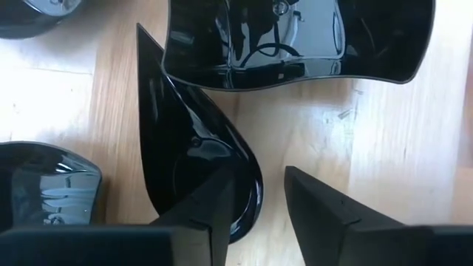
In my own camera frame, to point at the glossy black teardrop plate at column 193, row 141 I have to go up.
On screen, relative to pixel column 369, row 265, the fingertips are higher.
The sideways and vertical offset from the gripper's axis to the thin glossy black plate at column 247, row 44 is 0.6 centimeters left and 5.6 centimeters up.
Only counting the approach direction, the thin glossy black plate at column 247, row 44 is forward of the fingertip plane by 1.1 centimeters.
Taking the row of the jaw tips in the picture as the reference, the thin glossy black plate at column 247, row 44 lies above it.
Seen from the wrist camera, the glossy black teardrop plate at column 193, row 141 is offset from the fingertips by 3.0 centimeters left.
